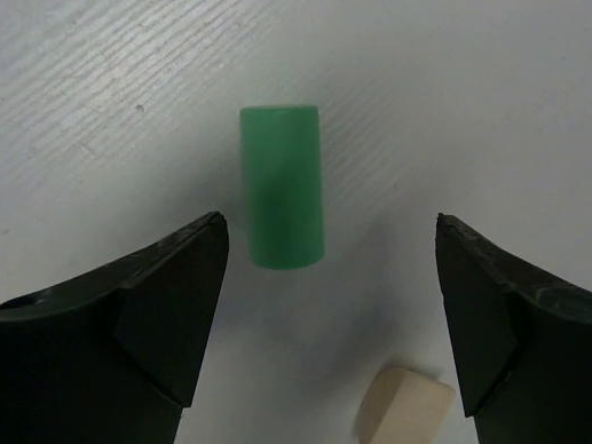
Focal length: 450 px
**Question:** What gripper opening do I need for the green block at (281, 187)?
**Answer:** 3.0 cm

**Question:** What's the end-to-end length of the green block at (281, 187)?
**Answer:** 6.0 cm

**Question:** I need to know which is nearer the camera, the tan block at (404, 406) or the green block at (281, 187).
**Answer:** the green block

**Question:** how far apart the desk at (539, 32) and the green block at (281, 187)
**Answer:** 14.3 cm

**Question:** what depth is the desk at (539, 32) at
**Answer:** 21.1 cm

